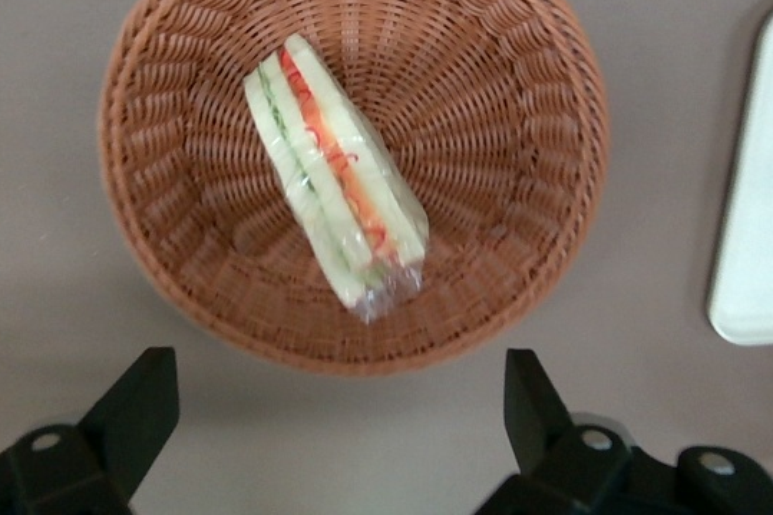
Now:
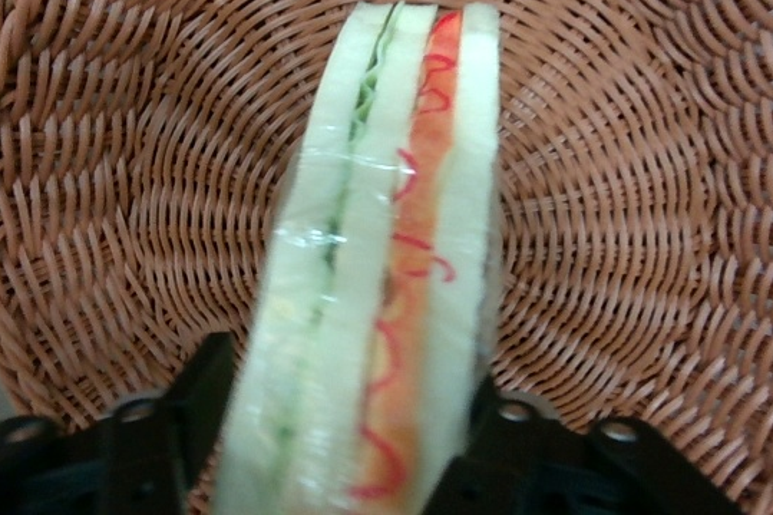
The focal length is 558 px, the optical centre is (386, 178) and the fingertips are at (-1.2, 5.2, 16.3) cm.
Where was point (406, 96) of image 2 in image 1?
[292, 102]
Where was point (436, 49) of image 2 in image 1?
[289, 72]
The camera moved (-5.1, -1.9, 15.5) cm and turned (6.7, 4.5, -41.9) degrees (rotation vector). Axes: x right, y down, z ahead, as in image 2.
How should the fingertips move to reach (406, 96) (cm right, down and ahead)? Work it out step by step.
In image 1: (292, 102)
Lens distortion: small
With the camera's turn undone = (292, 102) rotated by (-6.7, -4.5, 41.9) degrees = (304, 103)
Parallax in x = 304 - 406 = -102 px
Pixels from centre = 304 - 386 = -82 px
Depth = (focal length * move right - pixels from centre * move ahead) / parallax = (558 * (-5.1) - (-82) * 15.5) / (-102) = (-2845.8 - (-1271)) / (-102) = -1574.8 / (-102) = 15.4 cm
Right of the camera = (x - centre x) * depth / focal length = (406 - 386) * 15.4 / 558 = 0.6 cm
Down from the camera = (y - centre y) * depth / focal length = (96 - 178) * 15.4 / 558 = -2.3 cm
From the fingertips = (right, down, depth) - fingertips = (0.6, -2.3, 15.4) - (-1.2, 5.2, 16.3) = (1.8, -7.5, -0.9) cm
Between the fingers? no
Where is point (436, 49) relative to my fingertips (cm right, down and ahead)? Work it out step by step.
In image 1: (289, 72)
Lens distortion: small
With the camera's turn undone = (289, 72) rotated by (-6.7, -4.5, 41.9) degrees = (322, 80)
Parallax in x = 322 - 436 = -114 px
Pixels from centre = 322 - 386 = -64 px
Depth = (focal length * move right - pixels from centre * move ahead) / parallax = (558 * (-5.1) - (-64) * 15.5) / (-114) = (-2845.8 - (-992)) / (-114) = -1853.8 / (-114) = 16.3 cm
Right of the camera = (x - centre x) * depth / focal length = (436 - 386) * 16.3 / 558 = 1.5 cm
Down from the camera = (y - centre y) * depth / focal length = (49 - 178) * 16.3 / 558 = -3.8 cm
From the fingertips = (right, down, depth) - fingertips = (1.5, -3.8, 16.3) - (-1.2, 5.2, 16.3) = (2.7, -9.0, 0.0) cm
Between the fingers? no
